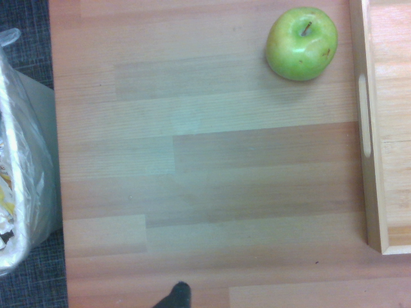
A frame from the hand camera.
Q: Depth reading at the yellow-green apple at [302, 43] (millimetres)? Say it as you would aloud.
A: Three hundred seventy-five millimetres.
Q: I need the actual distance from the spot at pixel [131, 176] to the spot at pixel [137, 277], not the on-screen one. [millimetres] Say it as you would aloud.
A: One hundred eleven millimetres.
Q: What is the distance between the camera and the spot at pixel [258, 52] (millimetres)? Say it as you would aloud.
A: Four hundred thirty-two millimetres.
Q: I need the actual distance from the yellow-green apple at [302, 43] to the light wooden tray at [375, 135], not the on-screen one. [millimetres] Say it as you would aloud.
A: One hundred sixteen millimetres.
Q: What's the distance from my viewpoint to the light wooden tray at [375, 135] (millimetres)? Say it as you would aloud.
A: Three hundred eighty-eight millimetres.
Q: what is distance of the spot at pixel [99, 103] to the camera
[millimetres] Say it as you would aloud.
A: Four hundred thirty-six millimetres.
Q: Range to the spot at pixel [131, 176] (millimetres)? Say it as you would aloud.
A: Four hundred thirty-one millimetres.
